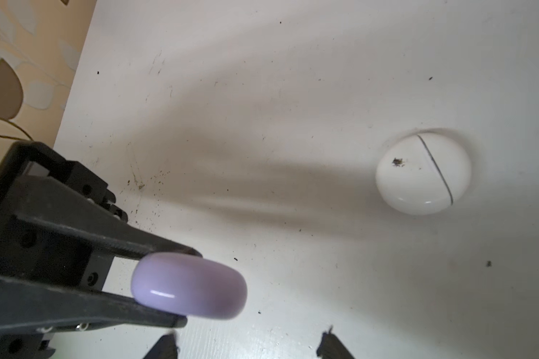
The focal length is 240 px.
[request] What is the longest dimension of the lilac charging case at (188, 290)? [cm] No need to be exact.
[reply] 5
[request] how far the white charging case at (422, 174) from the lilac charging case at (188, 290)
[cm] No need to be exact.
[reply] 15
